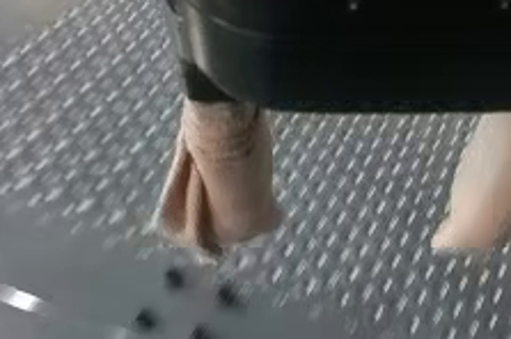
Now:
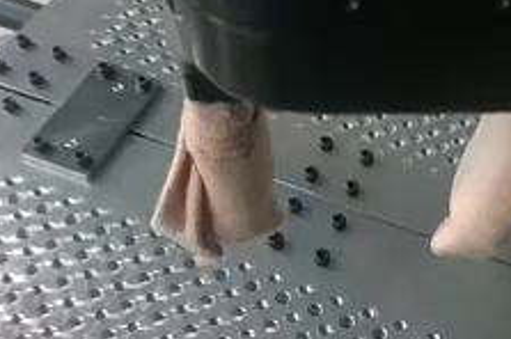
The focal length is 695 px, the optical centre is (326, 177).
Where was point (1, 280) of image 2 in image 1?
out of view
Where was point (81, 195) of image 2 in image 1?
out of view
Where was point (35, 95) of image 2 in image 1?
out of view
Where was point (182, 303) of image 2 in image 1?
out of view
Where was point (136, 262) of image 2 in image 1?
out of view
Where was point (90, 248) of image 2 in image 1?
out of view
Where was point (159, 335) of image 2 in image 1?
out of view
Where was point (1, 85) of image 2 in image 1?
out of view
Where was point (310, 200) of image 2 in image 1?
out of view
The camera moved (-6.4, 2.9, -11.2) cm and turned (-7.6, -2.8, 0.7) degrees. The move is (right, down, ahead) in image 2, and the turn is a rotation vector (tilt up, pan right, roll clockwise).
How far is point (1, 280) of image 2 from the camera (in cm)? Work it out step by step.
Same point in image 1: out of view, so can't triangulate
Depth ~ 40.4 cm
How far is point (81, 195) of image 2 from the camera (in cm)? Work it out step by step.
Same point in image 1: out of view, so can't triangulate
Depth ~ 44.7 cm
